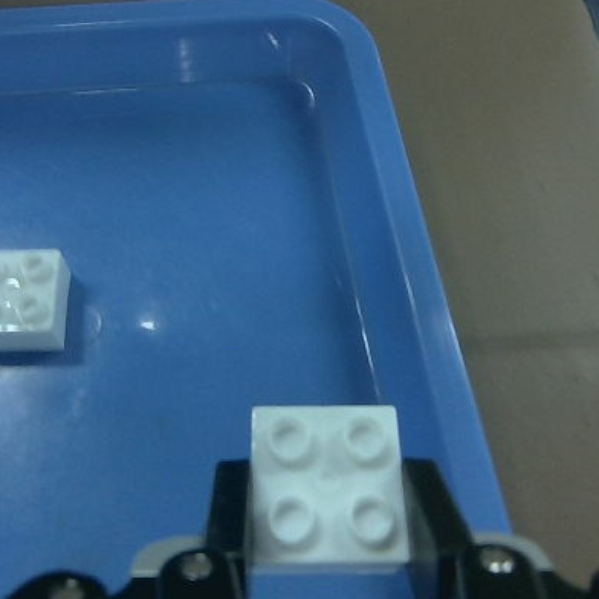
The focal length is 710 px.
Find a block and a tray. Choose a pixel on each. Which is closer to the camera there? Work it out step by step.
Block: at (17, 286), depth ~ 25.6 cm
Tray: at (203, 148), depth ~ 31.4 cm
Depths: 25.6 < 31.4
Closer to the camera: block
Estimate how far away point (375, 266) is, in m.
0.272
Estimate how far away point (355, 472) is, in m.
0.148
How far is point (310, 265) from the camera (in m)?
0.289
